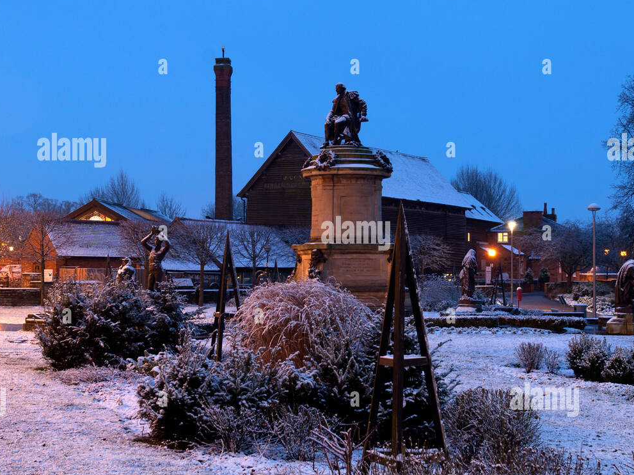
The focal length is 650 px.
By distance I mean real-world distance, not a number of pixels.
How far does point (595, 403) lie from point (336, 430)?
4382 mm

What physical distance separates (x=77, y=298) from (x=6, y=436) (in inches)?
201

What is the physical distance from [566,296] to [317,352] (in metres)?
33.9

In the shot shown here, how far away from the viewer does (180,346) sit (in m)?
6.96

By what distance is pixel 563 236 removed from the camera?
2308 inches

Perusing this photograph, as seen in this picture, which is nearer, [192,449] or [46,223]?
[192,449]

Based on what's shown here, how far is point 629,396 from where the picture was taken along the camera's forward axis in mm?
8973

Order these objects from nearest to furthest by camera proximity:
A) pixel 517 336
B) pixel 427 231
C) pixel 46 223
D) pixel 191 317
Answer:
pixel 191 317
pixel 517 336
pixel 46 223
pixel 427 231

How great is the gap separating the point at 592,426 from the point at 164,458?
15.9 feet

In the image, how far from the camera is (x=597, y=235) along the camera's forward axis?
2251 inches

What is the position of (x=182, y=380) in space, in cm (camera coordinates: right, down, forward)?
(-136, 144, 654)

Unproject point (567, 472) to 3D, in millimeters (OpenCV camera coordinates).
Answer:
(1633, 1530, 4069)

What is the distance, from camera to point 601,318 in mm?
19331

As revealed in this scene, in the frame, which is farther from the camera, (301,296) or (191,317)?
(191,317)

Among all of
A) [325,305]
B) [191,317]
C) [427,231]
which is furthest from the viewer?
[427,231]

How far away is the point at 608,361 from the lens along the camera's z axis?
10.2 metres

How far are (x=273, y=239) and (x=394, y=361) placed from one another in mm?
37677

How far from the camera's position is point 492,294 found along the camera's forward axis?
27177 mm

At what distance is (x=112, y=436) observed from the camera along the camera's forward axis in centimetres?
651

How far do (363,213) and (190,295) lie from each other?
16320 millimetres

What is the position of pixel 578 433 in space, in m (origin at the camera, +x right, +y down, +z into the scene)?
(2.91, 2.18, 6.98)

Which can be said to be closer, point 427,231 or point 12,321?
point 12,321

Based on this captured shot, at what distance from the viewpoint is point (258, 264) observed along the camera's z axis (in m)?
41.5
